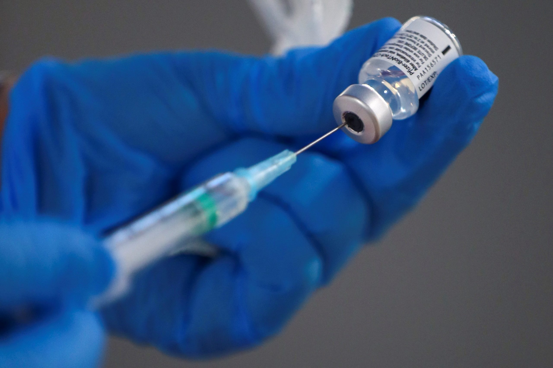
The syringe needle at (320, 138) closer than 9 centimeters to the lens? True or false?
false
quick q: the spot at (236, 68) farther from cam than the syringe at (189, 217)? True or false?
true
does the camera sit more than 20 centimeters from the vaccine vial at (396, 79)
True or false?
false
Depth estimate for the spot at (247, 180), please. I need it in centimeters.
13.6 centimeters from the camera.
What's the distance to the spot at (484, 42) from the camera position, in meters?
About 0.197 meters from the camera.
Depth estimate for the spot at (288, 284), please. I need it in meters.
Looks like 0.179 meters.
